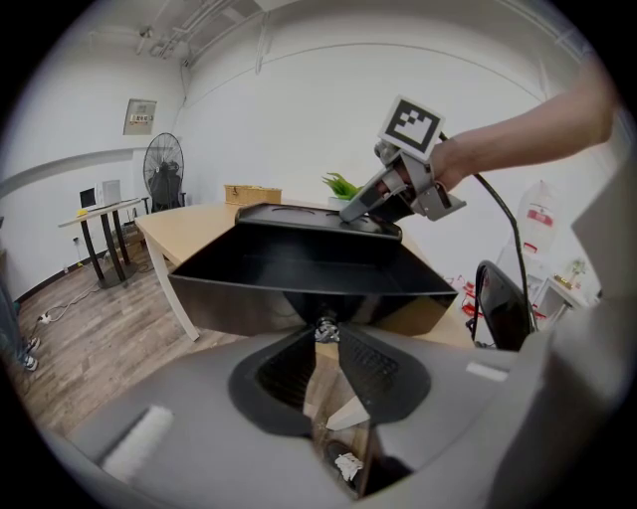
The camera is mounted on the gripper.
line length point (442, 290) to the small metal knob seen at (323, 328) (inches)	5.2
